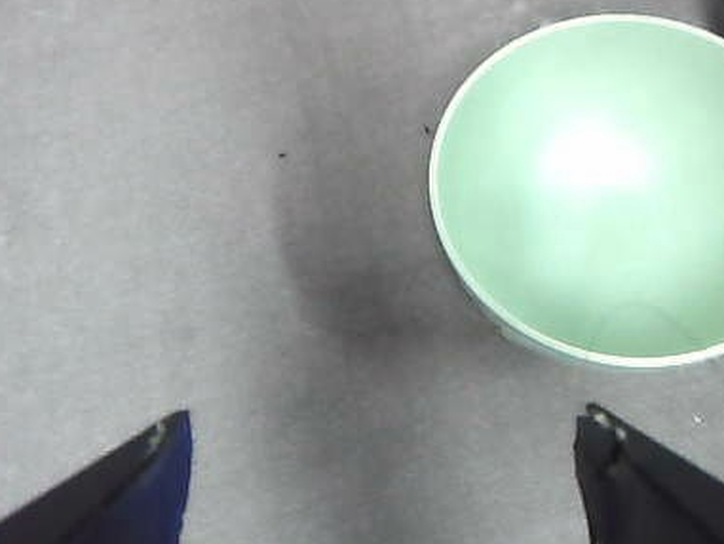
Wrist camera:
**What's the range from the camera to point (82, 206)? Tell me briefly.**
The scene depth at point (82, 206) is 42.7 centimeters.

**depth of point (377, 115)
Tell me briefly.**
The camera is separated from point (377, 115) by 42.9 centimeters.

**Tell me the distance between the camera and point (386, 236). Tell me briefly.**
The scene depth at point (386, 236) is 40.6 centimeters.

**From this vantage point, how far off is point (458, 291)? Tell me briefly.**
Point (458, 291) sits 39.3 centimeters from the camera.

**need distance point (458, 291) to point (588, 388)
Tell me briefly.**
The 3D distance between point (458, 291) and point (588, 388) comes to 7.1 centimeters.

**Need depth of point (422, 388) from the camera. Use a full sentence.**
Seen from the camera, point (422, 388) lies at a depth of 37.8 centimeters.

